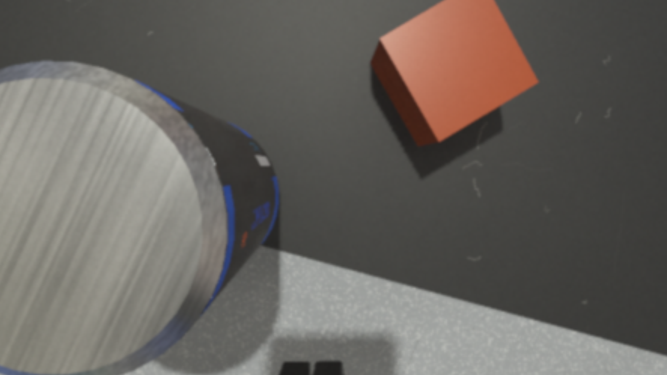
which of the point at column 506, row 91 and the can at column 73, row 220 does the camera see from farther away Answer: point at column 506, row 91
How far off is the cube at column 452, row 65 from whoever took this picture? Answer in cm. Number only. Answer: 18.0
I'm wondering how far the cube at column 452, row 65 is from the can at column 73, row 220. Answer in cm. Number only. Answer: 13.2
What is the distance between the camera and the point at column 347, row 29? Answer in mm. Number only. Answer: 221
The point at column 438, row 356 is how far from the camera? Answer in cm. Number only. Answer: 22.8
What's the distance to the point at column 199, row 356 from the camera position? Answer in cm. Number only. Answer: 22.6
